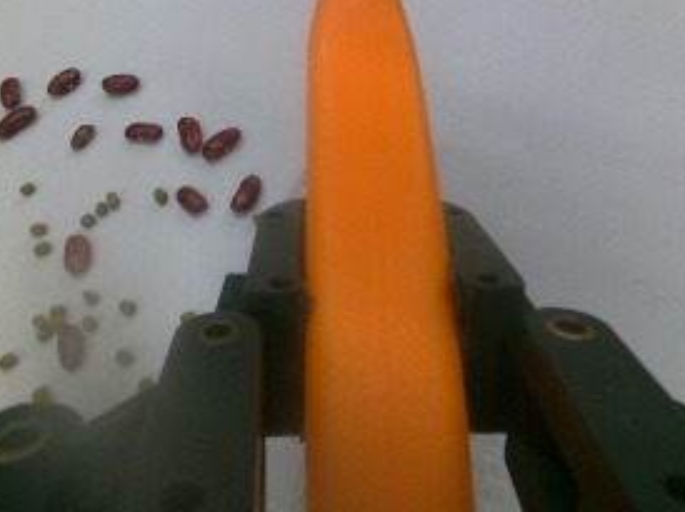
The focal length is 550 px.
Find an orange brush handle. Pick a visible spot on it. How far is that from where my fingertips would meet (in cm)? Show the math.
Where the fingertips would meet: pixel (354, 242), depth: about 11.2 cm
Orange brush handle: pixel (388, 455), depth: about 6.7 cm
Ahead = object depth - fingertip depth = 6.7 - 11.2 = -4.5 cm
Right of the fingertips: about 0.1 cm
Down from the fingertips: about 2.4 cm
Straight-line distance = sqrt(ahead^2 + right^2 + down^2) = sqrt((-4.5)^2 + 0.1^2 + 2.4^2) = 5.1 cm
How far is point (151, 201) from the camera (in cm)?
19.3
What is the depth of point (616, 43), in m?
0.21
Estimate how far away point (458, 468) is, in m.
0.07
